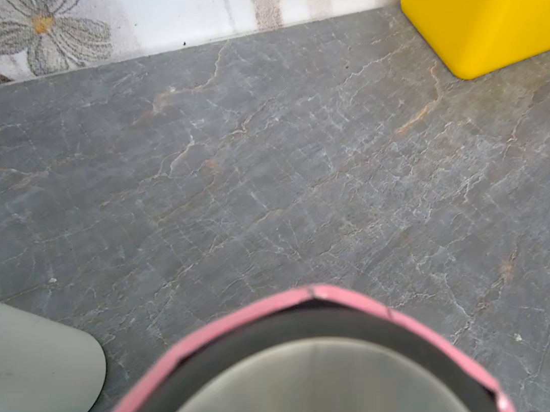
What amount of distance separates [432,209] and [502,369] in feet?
0.46

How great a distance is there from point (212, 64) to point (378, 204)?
0.23 meters

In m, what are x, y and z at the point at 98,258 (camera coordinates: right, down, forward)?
(-0.128, 0.040, 0.295)

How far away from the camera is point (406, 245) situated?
28.1 centimetres

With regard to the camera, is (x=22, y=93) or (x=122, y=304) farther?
(x=22, y=93)

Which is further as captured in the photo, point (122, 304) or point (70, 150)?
point (70, 150)

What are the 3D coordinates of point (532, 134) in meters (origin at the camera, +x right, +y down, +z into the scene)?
(0.288, -0.078, 0.334)

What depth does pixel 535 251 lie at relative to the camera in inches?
10.59

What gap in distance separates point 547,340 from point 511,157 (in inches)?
7.12

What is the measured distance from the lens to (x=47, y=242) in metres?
0.30

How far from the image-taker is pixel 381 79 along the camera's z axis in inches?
14.91

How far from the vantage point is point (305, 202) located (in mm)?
308

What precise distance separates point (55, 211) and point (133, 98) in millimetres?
121

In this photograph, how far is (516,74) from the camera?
1.245 ft

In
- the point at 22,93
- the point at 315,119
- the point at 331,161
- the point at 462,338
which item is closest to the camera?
the point at 462,338

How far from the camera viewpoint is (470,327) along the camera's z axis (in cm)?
24.3

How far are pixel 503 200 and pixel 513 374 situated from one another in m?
0.16

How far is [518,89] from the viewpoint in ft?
1.20

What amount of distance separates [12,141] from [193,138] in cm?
14.3

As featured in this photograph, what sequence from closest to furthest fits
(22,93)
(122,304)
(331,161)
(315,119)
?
(122,304), (331,161), (315,119), (22,93)

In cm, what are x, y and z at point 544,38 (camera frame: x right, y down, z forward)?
(32.3, -19.2, 36.4)

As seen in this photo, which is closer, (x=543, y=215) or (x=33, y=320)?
(x=33, y=320)

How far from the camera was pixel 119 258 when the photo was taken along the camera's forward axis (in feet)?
0.97
